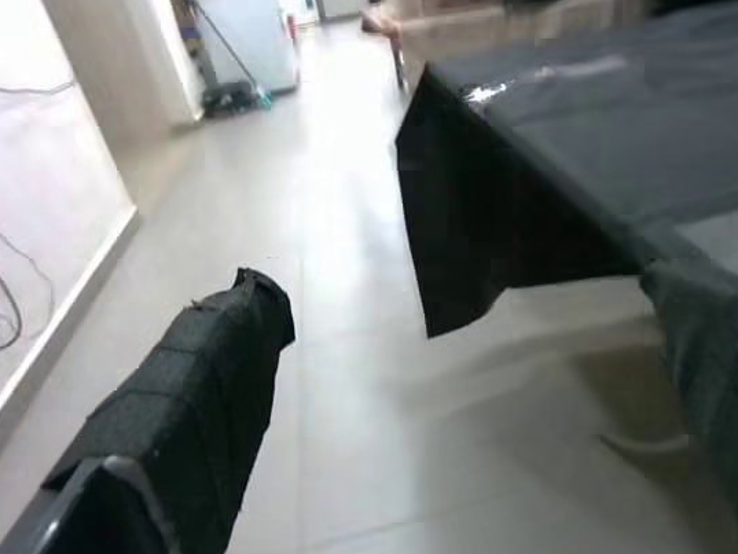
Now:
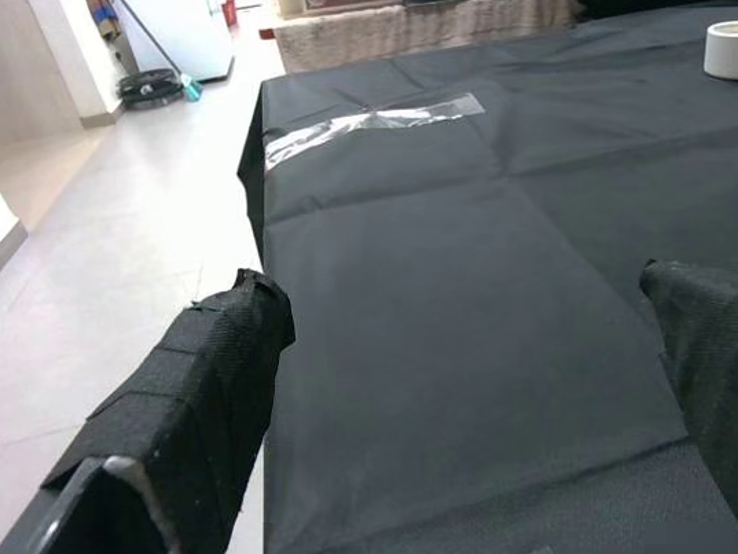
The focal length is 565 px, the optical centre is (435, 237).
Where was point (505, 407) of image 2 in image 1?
[704, 169]
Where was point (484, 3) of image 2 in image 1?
[570, 3]
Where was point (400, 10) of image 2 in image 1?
[500, 11]
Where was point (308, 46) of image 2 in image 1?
[425, 42]
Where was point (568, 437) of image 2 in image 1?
out of view
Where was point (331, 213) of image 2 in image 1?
[553, 115]
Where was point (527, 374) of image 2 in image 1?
[711, 159]
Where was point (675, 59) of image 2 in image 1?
out of view
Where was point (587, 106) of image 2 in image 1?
[697, 58]
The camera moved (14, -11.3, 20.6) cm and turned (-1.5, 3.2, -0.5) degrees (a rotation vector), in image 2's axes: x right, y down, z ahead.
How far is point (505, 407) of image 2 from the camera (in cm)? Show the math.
Match in image 1: (704, 169)
Lens distortion: small
Corrected for the turn = (704, 169) rotated by (1.5, -3.2, 0.5) degrees = (668, 158)
Disparity in y = 158 - 407 = -249 px
Pixels from centre = 158 - 237 = -79 px
Depth = (focal length * move down - pixels from centre * move ahead) / disparity = (565 * (-11.3) - (-79) * 20.6) / (-249) = (-6384.5 - (-1627.4)) / (-249) = -4757.1 / (-249) = 19.1 cm
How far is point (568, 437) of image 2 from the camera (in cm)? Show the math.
Match in image 1: out of view, so can't triangulate
Estimated depth ≈ 17.7 cm
